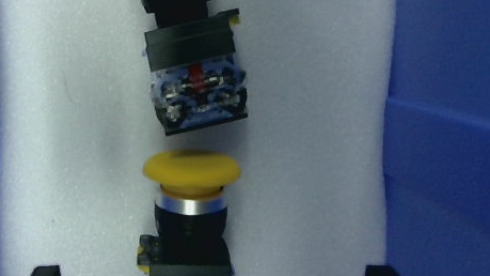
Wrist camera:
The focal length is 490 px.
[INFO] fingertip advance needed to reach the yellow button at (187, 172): 0.031 meters
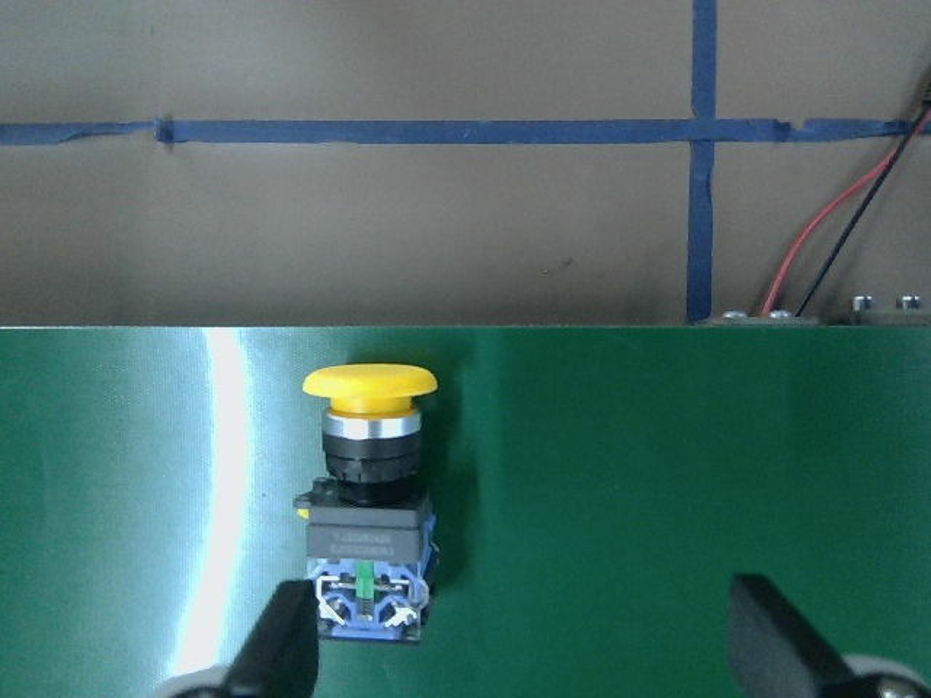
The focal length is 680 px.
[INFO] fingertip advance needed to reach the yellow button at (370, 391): 0.053 meters
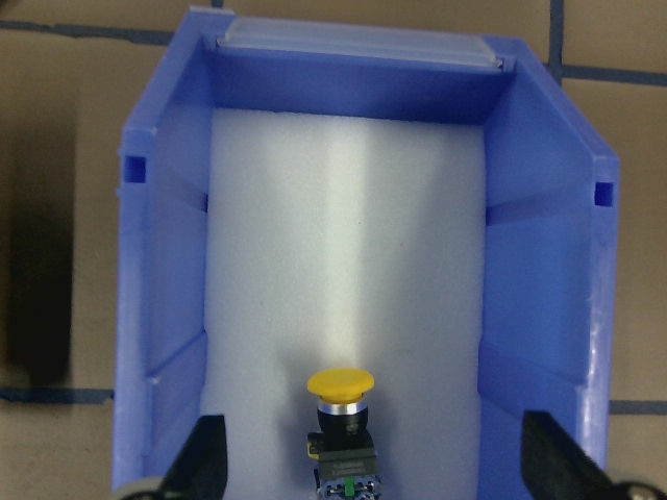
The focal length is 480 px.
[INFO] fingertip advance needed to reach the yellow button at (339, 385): 0.111 meters
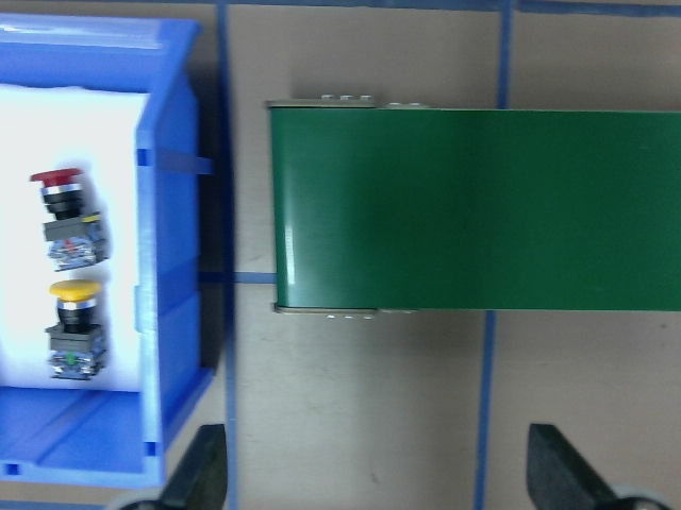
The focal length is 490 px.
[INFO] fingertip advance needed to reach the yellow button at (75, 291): 0.233 meters
